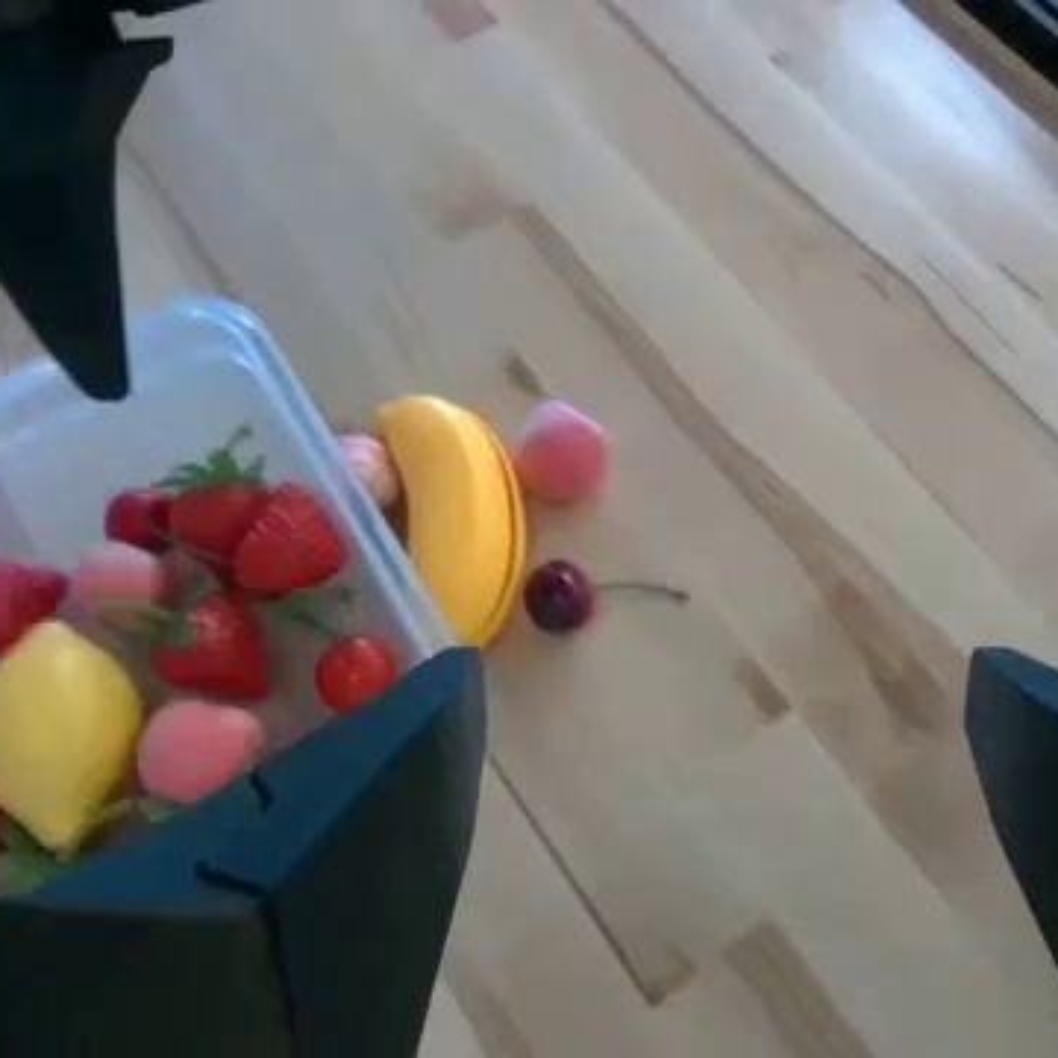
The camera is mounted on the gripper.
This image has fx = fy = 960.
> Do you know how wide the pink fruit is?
3.2 cm.
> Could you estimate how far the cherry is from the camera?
30.2 cm.
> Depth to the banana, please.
30.0 cm.
